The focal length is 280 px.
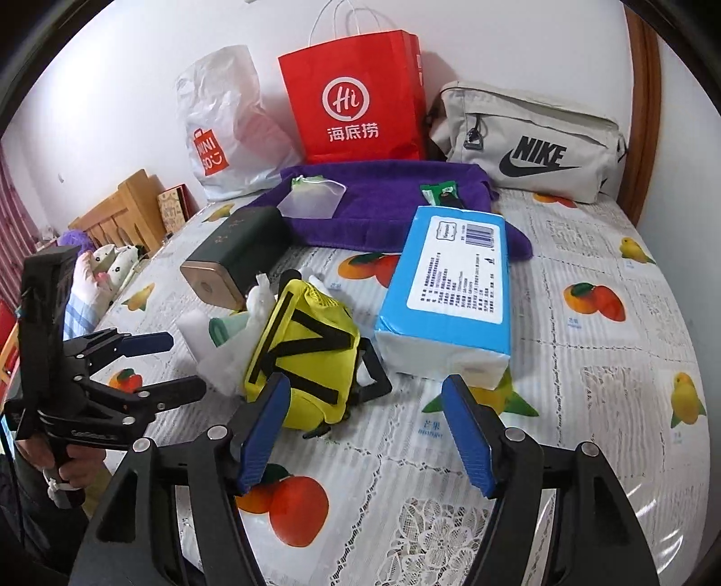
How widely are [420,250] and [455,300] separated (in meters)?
0.06

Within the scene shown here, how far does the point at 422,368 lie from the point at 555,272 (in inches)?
7.94

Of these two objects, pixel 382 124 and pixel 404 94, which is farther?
pixel 382 124

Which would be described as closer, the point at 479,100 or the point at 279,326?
the point at 279,326

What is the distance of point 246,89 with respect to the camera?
0.35 meters

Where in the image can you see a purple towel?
[388,202]

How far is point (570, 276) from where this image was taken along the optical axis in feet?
0.83

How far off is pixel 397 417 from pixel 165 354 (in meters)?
0.27

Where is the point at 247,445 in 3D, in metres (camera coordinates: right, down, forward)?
(-0.036, 0.041, 0.070)

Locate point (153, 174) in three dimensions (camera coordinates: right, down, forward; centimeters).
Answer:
(-79.7, -49.6, 72.1)

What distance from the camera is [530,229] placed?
31.6 cm

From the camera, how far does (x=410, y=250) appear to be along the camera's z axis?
0.722 ft

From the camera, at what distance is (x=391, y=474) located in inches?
6.31

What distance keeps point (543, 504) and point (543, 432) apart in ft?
0.18

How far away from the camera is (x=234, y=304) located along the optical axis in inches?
11.17

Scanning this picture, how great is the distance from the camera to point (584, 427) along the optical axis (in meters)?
0.15

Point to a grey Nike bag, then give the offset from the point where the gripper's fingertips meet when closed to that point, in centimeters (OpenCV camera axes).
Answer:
(532, 144), offset (26.0, -29.3, 19.5)

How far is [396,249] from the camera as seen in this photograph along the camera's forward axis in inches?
12.24

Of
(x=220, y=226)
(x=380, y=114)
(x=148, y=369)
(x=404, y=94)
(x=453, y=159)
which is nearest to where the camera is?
(x=148, y=369)

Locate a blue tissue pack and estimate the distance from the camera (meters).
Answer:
[450, 288], 0.186 meters
